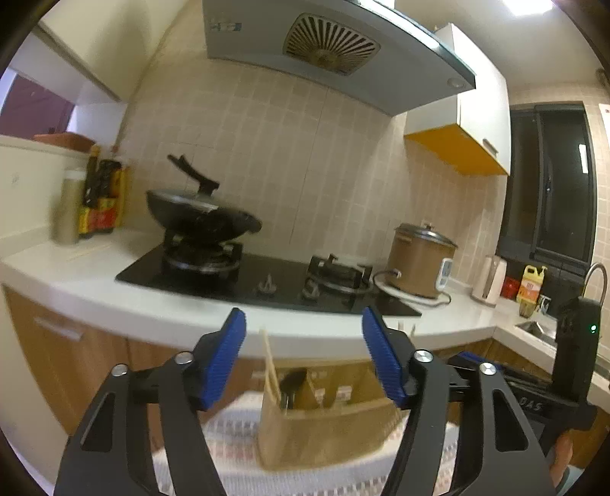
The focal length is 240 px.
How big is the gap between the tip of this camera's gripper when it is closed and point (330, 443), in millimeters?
185

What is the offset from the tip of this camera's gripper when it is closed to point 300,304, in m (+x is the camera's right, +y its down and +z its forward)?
(-0.008, 0.071, 0.340)

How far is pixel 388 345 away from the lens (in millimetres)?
88

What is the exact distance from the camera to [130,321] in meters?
0.274

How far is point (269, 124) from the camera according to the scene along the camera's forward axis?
31.97 inches

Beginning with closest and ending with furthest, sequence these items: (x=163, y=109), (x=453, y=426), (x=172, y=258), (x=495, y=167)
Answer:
(x=453, y=426)
(x=172, y=258)
(x=163, y=109)
(x=495, y=167)

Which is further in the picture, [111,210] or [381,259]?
[381,259]

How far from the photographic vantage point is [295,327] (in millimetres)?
381

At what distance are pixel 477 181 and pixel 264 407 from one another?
57.77 inches

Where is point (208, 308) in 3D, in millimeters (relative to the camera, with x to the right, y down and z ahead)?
(-162, 93, 362)

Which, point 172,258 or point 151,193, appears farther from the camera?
point 172,258

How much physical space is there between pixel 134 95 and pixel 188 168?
626 millimetres

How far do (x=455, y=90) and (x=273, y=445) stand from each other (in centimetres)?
102.1

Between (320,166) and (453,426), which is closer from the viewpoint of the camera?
(453,426)

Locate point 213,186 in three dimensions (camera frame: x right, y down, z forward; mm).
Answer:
(-243, -177, 572)

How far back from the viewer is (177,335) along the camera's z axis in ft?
0.981

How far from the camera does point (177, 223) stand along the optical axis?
18.32 inches

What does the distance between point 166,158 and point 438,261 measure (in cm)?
107.7

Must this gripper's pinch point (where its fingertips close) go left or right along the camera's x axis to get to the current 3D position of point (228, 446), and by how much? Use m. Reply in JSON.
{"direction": "left", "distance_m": 0.099}

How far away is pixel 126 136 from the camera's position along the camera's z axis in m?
0.641

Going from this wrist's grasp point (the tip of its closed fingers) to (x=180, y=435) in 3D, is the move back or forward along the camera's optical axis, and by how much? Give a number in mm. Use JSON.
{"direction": "back", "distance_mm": 87}

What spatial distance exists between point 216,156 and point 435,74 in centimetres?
84.8

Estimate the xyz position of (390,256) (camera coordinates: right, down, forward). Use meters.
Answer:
(0.338, 0.014, 0.878)

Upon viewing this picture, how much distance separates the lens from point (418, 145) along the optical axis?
1019 millimetres

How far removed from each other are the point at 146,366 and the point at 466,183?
63.82 inches

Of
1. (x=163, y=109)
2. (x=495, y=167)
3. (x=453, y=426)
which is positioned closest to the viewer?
(x=453, y=426)

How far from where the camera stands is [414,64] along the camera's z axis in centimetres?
51.9
